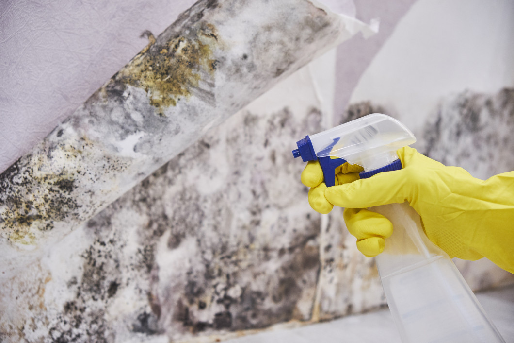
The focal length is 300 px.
depth at the clear plastic spray bottle @ column 408, row 246 - 0.252 m
distance camera to the spray nozzle - 0.241 m
the clear plastic spray bottle @ column 408, row 246 → the spray nozzle @ column 357, row 145 length - 0.098 m
longest extent of the spray nozzle - 0.099 m
